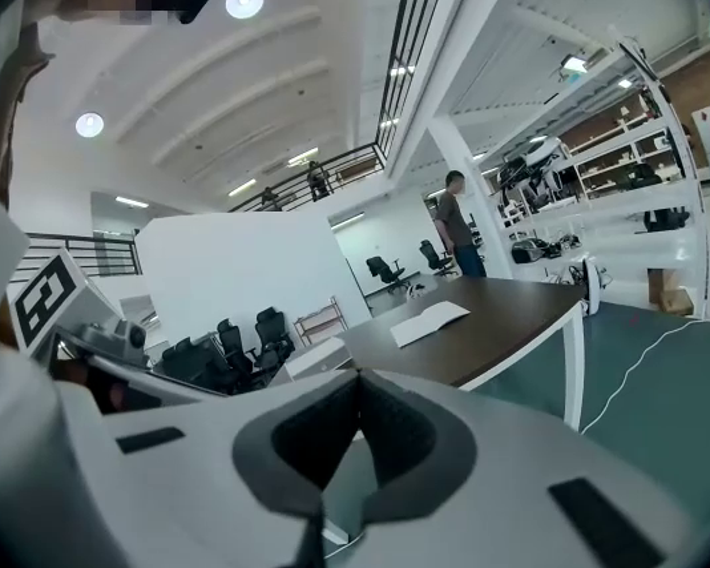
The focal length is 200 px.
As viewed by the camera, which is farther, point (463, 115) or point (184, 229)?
point (184, 229)

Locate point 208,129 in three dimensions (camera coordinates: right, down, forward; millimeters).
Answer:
(-4058, -4152, 3853)

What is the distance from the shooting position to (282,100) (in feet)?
13.499

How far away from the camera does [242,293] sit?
3.098 meters

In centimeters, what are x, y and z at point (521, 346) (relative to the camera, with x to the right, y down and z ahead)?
(41.7, 16.2, 40.3)

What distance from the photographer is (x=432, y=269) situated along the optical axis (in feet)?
17.130

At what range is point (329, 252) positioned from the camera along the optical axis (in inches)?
123.30

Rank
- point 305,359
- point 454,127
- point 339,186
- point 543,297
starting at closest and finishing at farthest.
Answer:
point 543,297 < point 305,359 < point 454,127 < point 339,186

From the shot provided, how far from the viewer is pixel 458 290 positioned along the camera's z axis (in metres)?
0.983

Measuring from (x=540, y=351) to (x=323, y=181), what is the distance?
17.145 ft

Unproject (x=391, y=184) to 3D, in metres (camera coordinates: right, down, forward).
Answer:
(0.888, -2.433, 4.486)

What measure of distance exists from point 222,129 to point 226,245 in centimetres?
414.4

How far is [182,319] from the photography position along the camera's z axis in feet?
10.120

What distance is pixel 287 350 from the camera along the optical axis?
2719 mm

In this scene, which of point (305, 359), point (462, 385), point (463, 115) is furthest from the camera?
point (463, 115)

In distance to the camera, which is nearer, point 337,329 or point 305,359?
point 305,359

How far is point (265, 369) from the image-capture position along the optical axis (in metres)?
2.338

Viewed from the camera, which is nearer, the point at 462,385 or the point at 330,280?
the point at 462,385

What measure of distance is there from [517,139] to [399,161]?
2.505 m

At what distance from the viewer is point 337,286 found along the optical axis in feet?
10.340

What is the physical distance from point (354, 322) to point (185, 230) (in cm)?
351.0

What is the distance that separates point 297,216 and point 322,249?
70.0 cm

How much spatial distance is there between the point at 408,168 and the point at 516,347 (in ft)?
13.658
